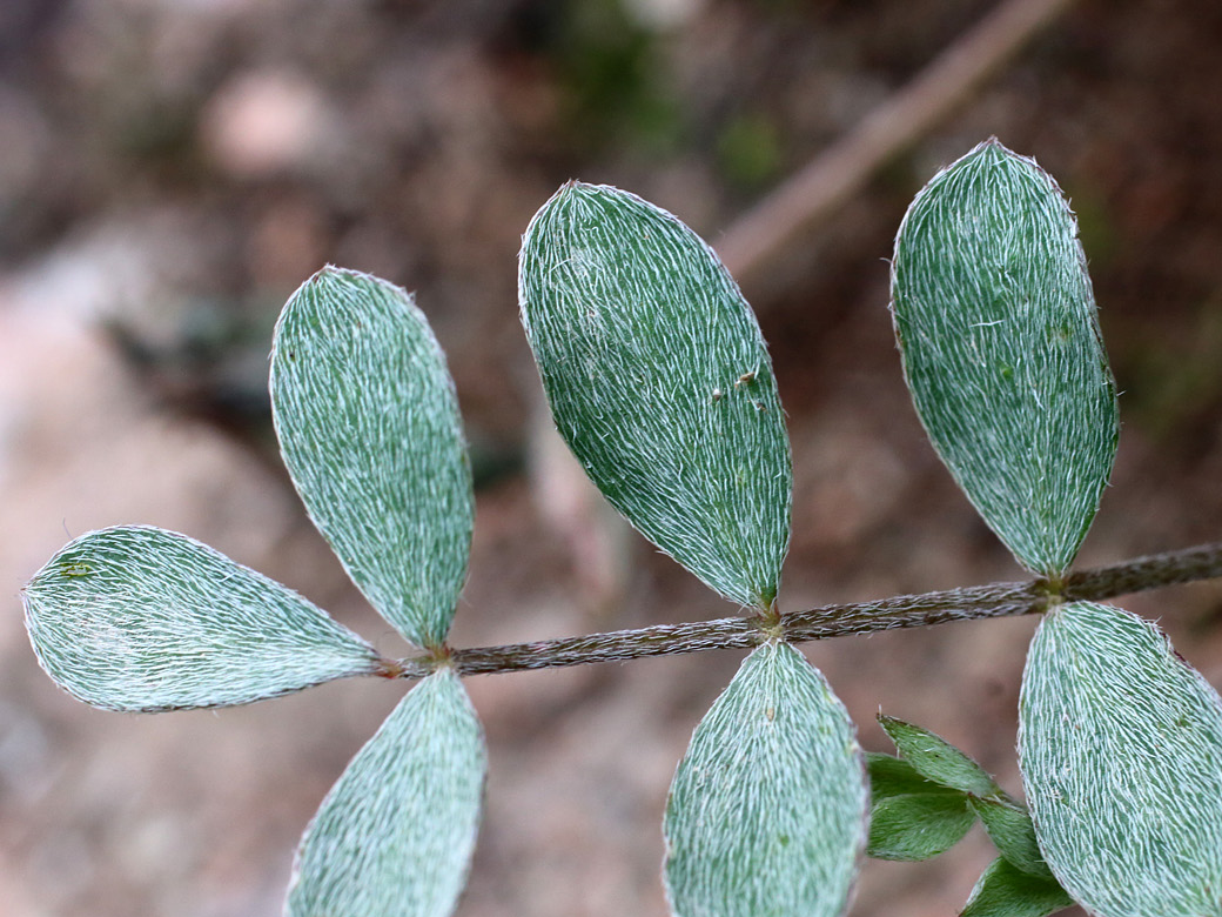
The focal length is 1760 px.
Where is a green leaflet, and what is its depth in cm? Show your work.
Pixel: (1007, 352)
Edges: (967, 153), (1053, 571)
Apparent size = sqrt((1053 - 967)^2 + (571 - 153)^2) = 427 px
True size ≈ 1.1 cm
Distance = focal length * true size / apparent size = 1760 * 1.1 / 427 = 4.5 cm
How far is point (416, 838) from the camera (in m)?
0.042
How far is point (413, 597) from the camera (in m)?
0.046
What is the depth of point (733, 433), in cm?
4.5
